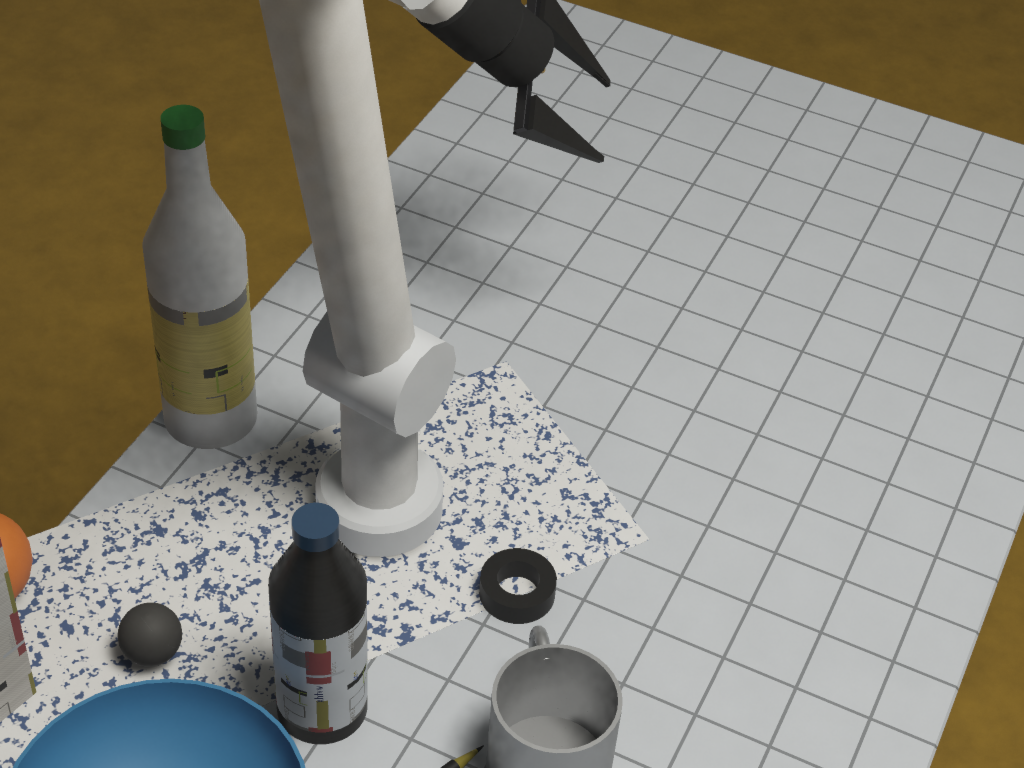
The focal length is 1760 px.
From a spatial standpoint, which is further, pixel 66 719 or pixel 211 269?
pixel 211 269

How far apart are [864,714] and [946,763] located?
0.799 metres

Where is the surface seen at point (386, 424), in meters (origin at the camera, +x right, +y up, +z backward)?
(-0.089, -0.029, -1.245)

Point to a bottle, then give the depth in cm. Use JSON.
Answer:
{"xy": [319, 631], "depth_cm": 113.7}

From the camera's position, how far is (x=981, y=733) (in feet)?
6.695

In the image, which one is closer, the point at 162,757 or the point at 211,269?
the point at 162,757

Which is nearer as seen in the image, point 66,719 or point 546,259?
point 66,719

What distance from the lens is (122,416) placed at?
2.321 meters

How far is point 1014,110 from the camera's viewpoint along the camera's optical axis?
9.579ft

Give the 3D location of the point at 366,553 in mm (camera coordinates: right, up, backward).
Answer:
(-111, -129, -1344)

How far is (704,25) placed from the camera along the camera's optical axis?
3.048 m

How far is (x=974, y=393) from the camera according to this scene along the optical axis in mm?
1513

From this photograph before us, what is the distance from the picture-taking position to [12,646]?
3.920 ft

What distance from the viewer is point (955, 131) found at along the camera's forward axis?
1.780 metres

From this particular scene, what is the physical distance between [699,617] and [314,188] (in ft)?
1.526

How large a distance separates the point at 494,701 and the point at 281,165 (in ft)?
5.510

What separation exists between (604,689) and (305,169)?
1.335ft

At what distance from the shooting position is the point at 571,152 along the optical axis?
1380 mm
